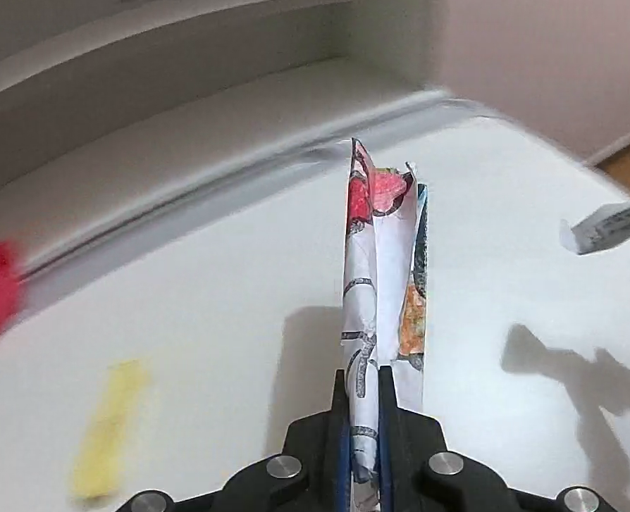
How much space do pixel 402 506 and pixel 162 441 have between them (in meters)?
0.16

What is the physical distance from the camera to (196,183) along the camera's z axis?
0.33 meters

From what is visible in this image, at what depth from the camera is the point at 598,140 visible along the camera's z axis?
4.124ft

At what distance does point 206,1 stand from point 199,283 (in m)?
0.23

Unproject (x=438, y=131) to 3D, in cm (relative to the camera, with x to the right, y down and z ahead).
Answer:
(11.0, -11.4, 36.9)

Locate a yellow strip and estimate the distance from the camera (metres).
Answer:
[108,431], 0.189 metres

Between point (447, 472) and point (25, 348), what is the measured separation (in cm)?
26.2

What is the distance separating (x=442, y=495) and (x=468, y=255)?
0.694 feet

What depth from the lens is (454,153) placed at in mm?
343

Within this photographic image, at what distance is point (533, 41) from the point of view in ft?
2.55

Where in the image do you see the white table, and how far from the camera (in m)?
[185,310], 0.241 m

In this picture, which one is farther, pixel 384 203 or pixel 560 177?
pixel 560 177

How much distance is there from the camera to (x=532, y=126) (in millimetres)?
970

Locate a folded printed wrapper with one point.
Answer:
(379, 274)

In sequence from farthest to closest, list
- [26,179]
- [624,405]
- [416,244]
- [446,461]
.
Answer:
1. [26,179]
2. [624,405]
3. [416,244]
4. [446,461]

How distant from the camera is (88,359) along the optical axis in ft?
0.72

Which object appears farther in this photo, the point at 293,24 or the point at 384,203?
the point at 293,24

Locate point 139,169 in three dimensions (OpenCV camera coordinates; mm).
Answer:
(-155, -76, 352)

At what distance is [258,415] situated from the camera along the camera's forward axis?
19.4 centimetres

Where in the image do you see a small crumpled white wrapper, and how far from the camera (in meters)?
(602, 229), 0.174 meters

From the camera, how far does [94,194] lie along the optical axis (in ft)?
1.09
